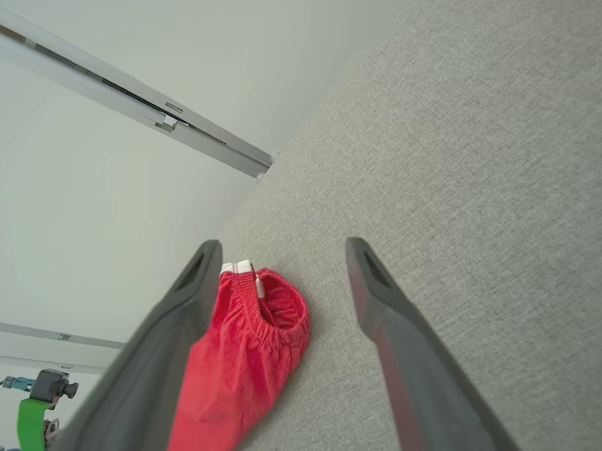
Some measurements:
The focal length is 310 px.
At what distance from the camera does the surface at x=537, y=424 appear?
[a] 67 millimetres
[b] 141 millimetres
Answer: [b]
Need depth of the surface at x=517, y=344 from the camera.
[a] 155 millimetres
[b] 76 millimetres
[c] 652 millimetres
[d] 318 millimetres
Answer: [a]
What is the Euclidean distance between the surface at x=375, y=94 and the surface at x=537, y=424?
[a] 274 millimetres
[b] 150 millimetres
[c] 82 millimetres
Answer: [a]
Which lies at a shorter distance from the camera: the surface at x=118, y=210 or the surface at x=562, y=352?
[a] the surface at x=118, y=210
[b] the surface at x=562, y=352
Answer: [b]
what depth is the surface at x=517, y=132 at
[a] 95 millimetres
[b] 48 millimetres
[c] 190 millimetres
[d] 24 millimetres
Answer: [c]
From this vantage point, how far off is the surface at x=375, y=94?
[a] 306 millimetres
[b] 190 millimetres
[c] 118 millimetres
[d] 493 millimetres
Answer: [a]
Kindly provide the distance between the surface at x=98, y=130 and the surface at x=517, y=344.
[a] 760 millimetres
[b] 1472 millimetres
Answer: [a]
